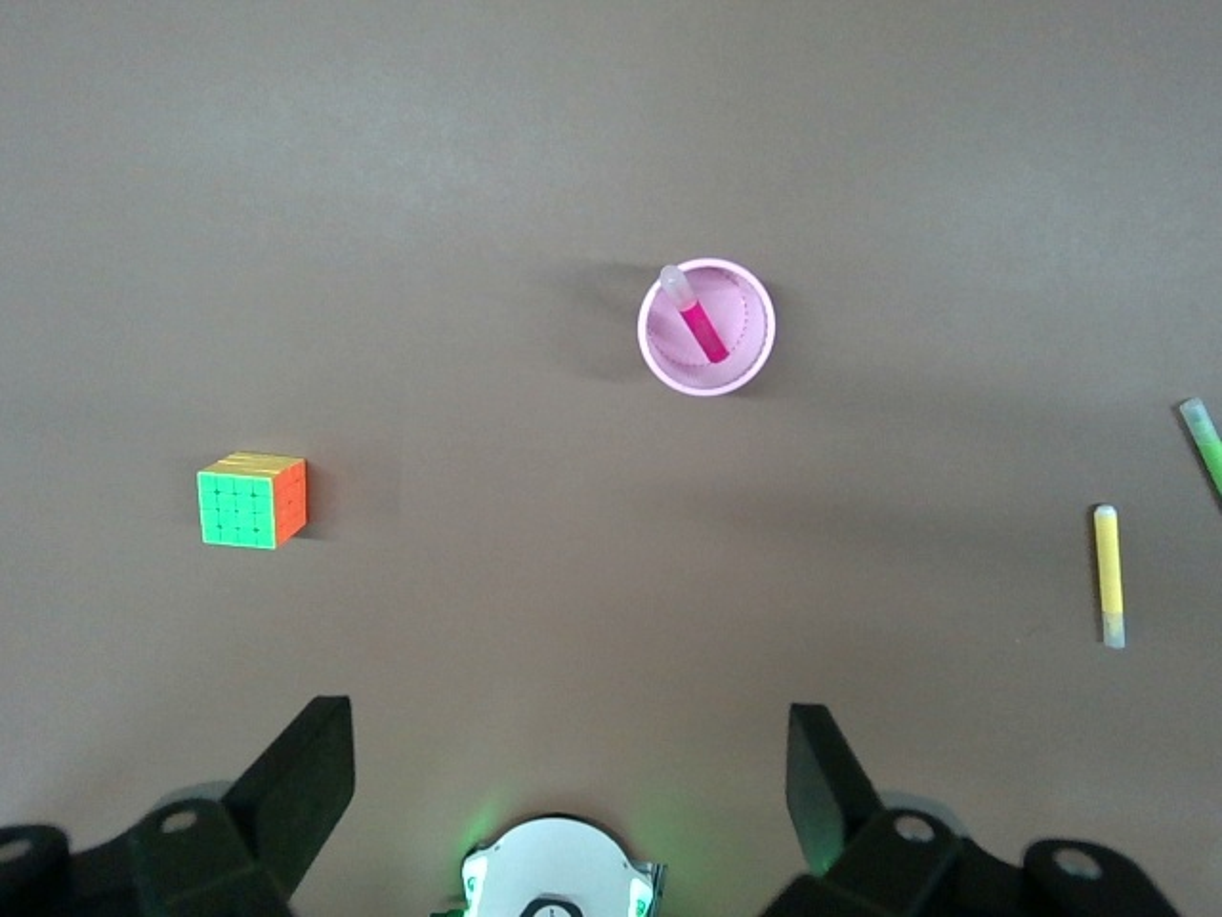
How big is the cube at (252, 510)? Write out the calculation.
Physical size ≈ 7.9 cm
Edge pixels: (252, 453), (252, 547)
Size in the image = 547 − 453 = 94 px
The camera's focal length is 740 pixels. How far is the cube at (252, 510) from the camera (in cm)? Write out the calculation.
Distance from the camera = focal length × physical size / size in the image = 740 × 7.9 / 94 = 62.2 cm
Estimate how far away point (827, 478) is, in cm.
61.4
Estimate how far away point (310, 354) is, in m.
0.598
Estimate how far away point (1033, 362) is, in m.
0.582
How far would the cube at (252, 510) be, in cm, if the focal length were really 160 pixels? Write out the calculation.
Distance from the camera = focal length × physical size / size in the image = 160 × 7.9 / 94 = 13.4 cm
